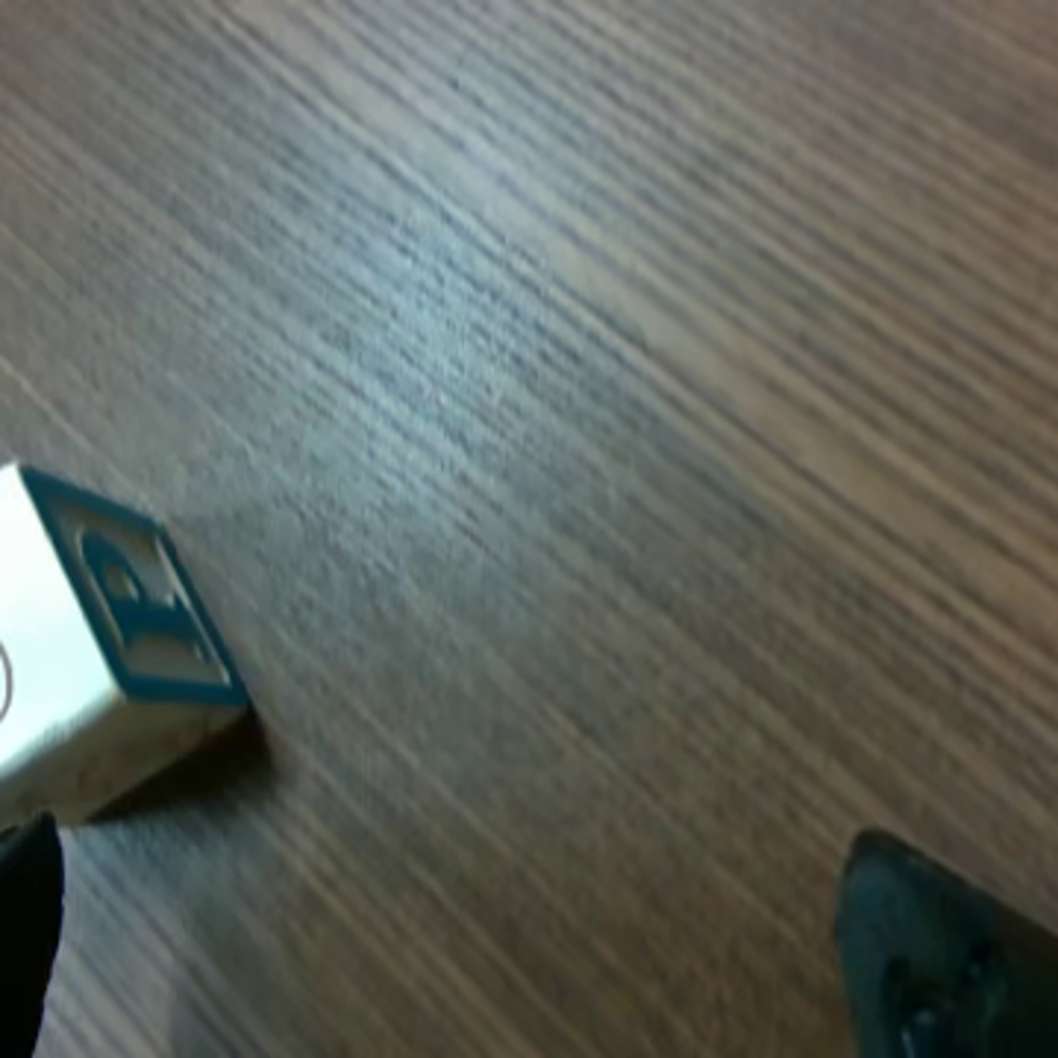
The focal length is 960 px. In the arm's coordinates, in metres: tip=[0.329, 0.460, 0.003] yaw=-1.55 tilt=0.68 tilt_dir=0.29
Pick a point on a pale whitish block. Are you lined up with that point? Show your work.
Pale whitish block: pixel (19, 645)
Going straight down, the gripper lands at: (477, 858)
Offset right in the image ≈ -0.041 m
Offset up in the image ≈ 0.022 m
Image right, in the arm's axes = (cos(yaw), sin(yaw)) = (cos(-1.55), sin(-1.55)) = (0.021, -1.000)
Image up, in the arm's axes = (-sin(yaw), cos(yaw)) = (1.000, 0.021)
Move = offset right · image right + offset up · image up = -0.041 · (0.021, -1.000) + 0.022 · (1.000, 0.021) = (0.021, 0.041) m
Goal = tip + move = (0.329, 0.460) + (0.021, 0.041) = (0.350, 0.501) m
Distance to move = √(0.021² + 0.041²) = 0.046 m
Lined up (within 0.02 m)? 0.046 ≥ 0.02, so no
